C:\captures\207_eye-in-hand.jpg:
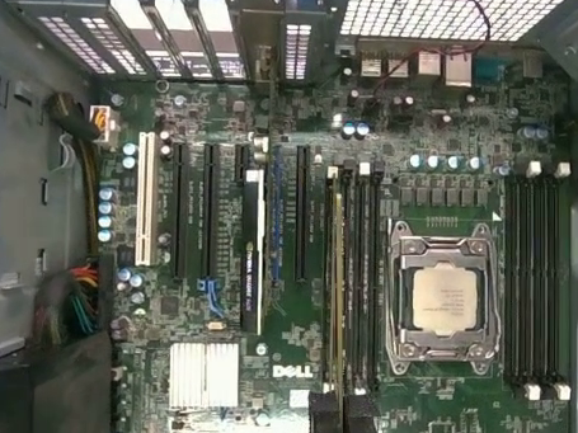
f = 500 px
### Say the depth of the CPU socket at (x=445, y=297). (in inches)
Around 13.0 inches

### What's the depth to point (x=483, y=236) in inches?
Around 13.4 inches

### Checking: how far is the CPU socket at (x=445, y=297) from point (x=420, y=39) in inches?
Around 6.6 inches

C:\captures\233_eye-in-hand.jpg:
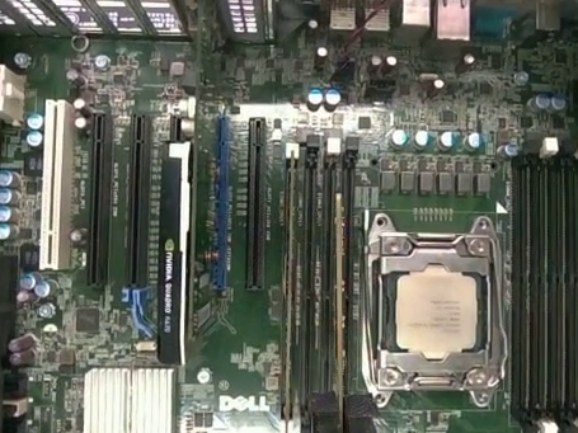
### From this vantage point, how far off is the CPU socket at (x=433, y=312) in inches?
Around 10.3 inches

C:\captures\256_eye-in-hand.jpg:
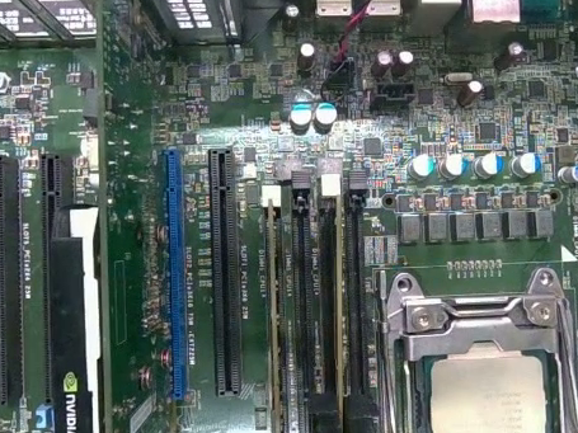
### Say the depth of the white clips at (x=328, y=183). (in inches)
Around 6.9 inches

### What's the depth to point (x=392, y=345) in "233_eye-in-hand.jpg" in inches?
Around 10.3 inches

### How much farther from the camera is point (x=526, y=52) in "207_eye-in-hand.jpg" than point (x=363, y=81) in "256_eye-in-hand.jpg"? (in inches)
4.9 inches

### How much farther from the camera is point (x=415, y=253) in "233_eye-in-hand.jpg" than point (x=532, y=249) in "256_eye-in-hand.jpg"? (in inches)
2.9 inches

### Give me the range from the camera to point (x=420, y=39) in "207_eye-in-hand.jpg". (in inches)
Around 12.2 inches

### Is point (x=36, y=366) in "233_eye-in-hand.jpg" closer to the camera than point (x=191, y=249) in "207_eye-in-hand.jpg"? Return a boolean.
True

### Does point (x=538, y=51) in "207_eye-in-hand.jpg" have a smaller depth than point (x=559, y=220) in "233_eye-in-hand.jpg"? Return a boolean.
False

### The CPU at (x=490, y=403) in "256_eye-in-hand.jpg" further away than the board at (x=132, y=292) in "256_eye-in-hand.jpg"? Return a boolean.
True

